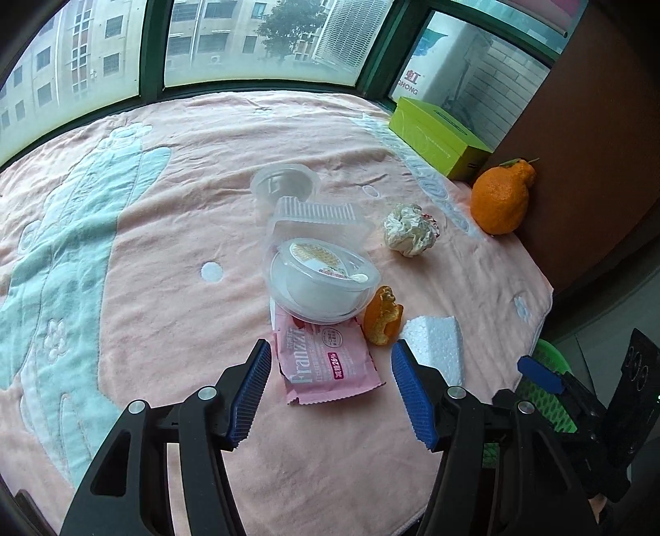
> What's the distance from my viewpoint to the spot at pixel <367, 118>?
51.5 cm
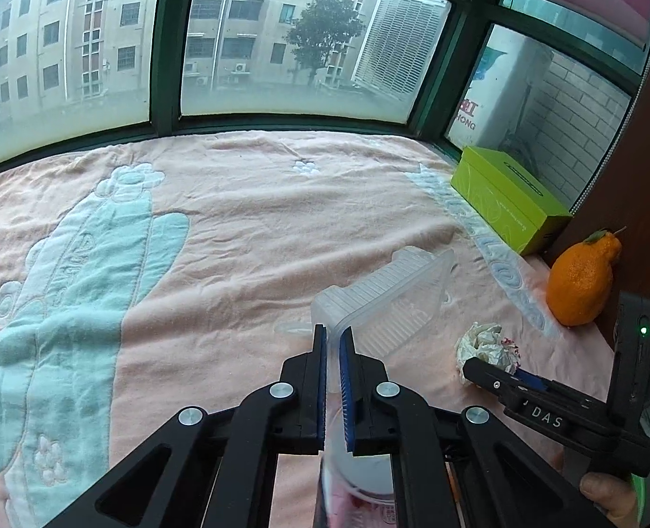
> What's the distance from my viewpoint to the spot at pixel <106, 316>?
19.0 cm
